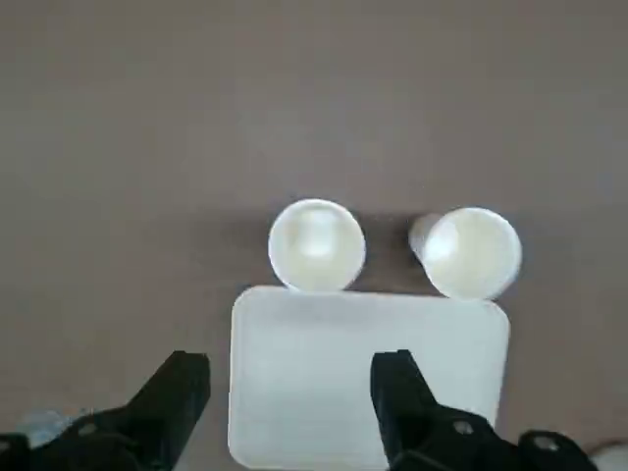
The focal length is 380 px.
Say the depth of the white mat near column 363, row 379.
43.2 cm or so.
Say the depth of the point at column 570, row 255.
41.8 cm or so.
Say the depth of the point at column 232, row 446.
44.2 cm or so.
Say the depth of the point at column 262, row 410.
43.7 cm or so.
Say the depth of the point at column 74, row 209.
40.9 cm or so.
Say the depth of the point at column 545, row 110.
39.7 cm or so.
